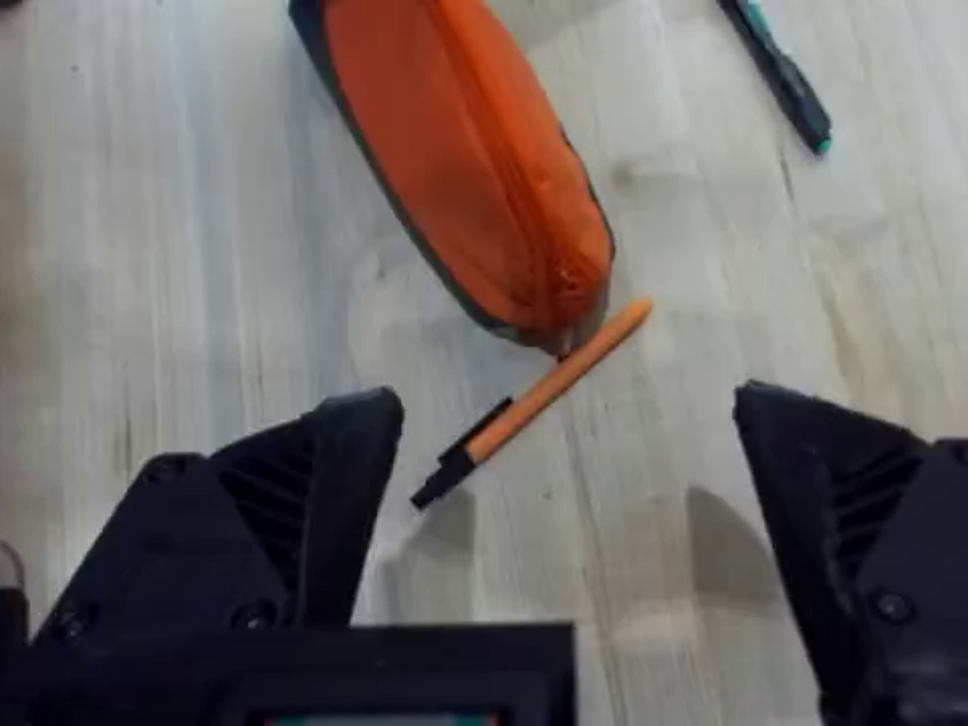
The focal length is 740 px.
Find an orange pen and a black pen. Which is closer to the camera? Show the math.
Orange pen: pixel (539, 396), depth: about 34.2 cm
Black pen: pixel (777, 73), depth: about 38.7 cm
Depths: 34.2 < 38.7
Closer to the camera: orange pen
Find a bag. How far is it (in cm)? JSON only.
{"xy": [454, 164], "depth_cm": 29.3}
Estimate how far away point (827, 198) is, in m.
0.378
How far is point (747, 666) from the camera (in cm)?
32.2
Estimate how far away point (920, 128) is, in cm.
38.9
